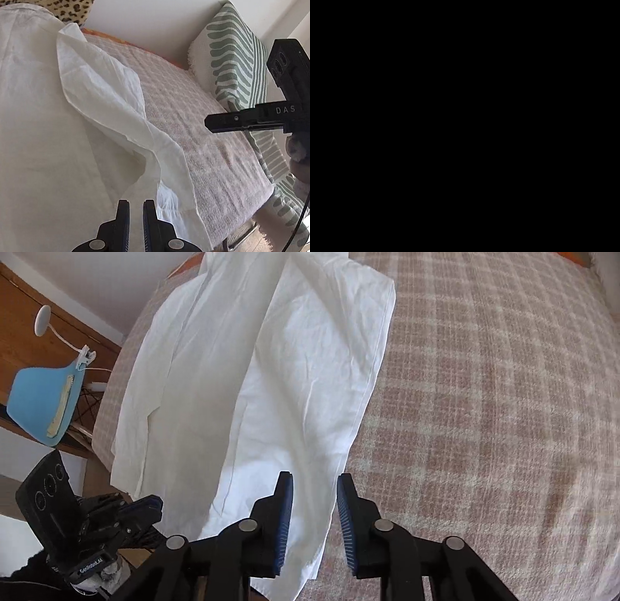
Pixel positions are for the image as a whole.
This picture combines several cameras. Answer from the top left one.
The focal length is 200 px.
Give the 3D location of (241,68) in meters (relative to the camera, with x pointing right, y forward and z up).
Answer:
(0.412, 0.852, 0.282)

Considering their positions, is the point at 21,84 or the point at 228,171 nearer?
the point at 21,84

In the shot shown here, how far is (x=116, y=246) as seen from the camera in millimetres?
73

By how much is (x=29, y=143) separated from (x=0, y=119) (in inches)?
1.81

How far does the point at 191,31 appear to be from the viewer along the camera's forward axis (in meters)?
0.839

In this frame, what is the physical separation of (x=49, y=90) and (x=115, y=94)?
0.328ft

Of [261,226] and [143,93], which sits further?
[261,226]

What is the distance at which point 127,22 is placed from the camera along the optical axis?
65.5 centimetres

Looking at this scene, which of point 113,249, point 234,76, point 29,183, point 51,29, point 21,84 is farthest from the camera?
point 234,76

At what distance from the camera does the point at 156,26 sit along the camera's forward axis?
0.734m

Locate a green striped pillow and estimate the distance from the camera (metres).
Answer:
(233, 53), 0.776 metres

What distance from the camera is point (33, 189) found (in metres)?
0.141

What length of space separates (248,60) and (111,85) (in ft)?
2.868

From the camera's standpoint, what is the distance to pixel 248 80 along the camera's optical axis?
939mm

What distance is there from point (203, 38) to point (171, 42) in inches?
5.76

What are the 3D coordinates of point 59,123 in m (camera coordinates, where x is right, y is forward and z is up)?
(-0.108, 0.209, 0.005)

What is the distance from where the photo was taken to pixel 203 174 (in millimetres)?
325

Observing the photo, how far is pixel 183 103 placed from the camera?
1.651ft
